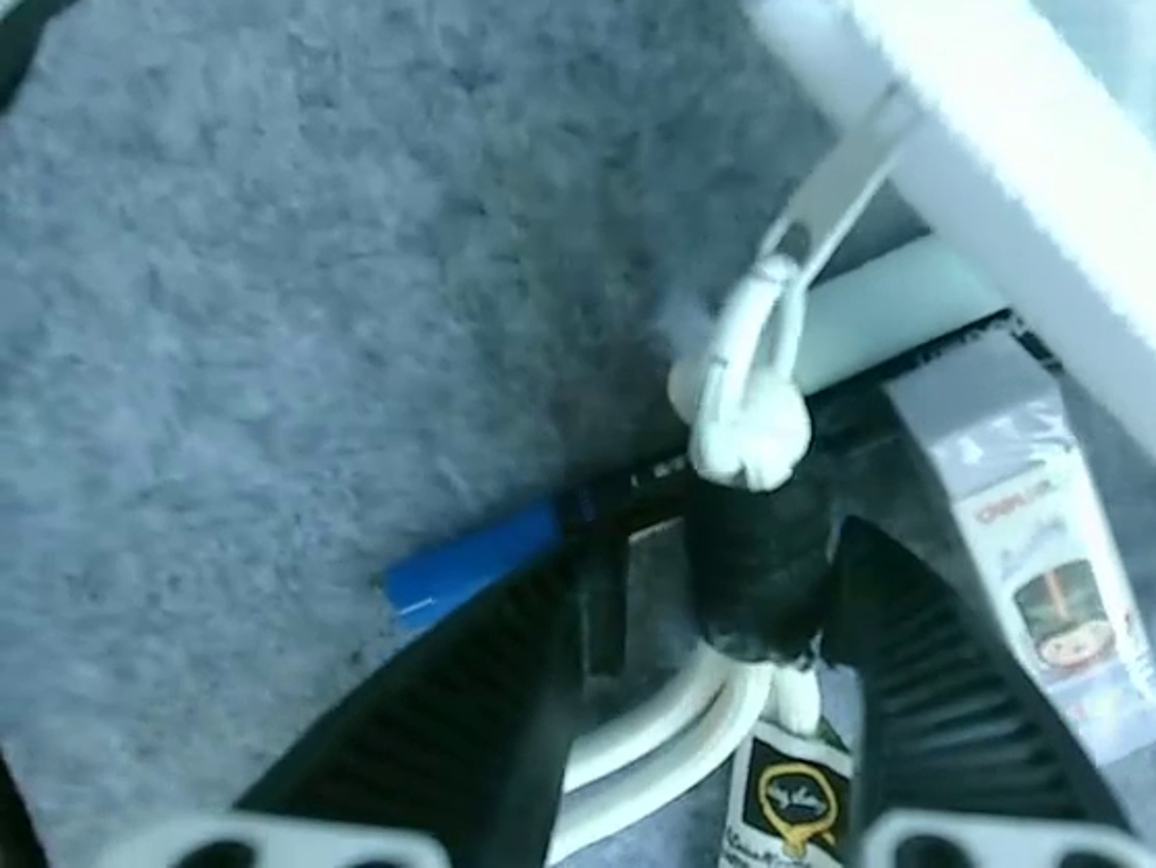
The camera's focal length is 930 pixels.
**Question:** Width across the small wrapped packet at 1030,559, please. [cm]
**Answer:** 1.6 cm.

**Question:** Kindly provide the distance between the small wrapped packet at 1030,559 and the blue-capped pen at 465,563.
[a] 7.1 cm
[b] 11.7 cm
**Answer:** [a]

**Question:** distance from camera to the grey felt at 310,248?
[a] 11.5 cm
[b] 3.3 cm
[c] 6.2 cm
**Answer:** [a]

